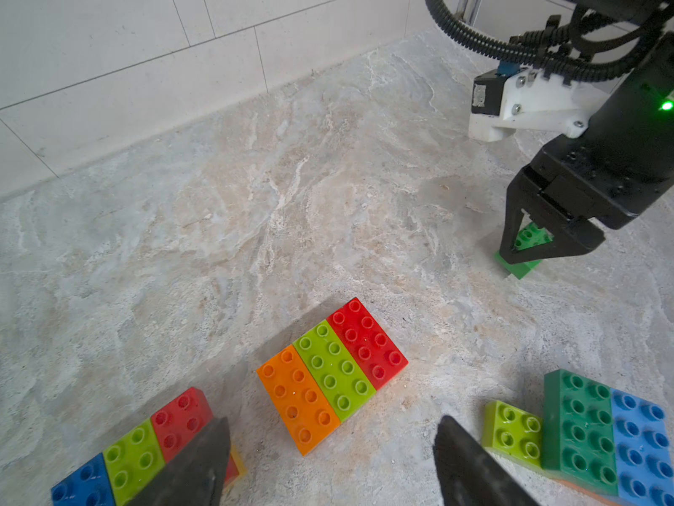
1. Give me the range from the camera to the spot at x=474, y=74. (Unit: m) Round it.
Around 0.48 metres
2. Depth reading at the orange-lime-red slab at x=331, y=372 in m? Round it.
Around 0.20 metres
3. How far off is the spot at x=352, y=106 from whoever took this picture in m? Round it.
Around 0.44 metres
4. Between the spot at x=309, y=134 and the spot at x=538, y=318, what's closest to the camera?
The spot at x=538, y=318
